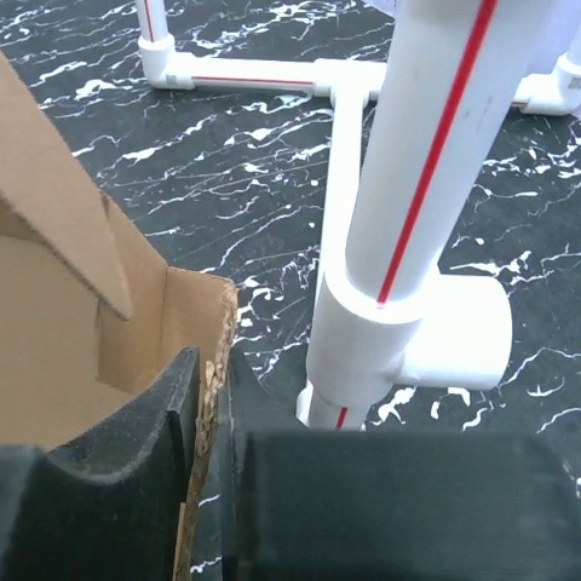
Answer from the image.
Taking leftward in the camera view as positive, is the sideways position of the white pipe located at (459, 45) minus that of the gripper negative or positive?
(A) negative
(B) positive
A

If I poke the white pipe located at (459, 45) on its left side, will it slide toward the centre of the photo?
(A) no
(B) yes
A

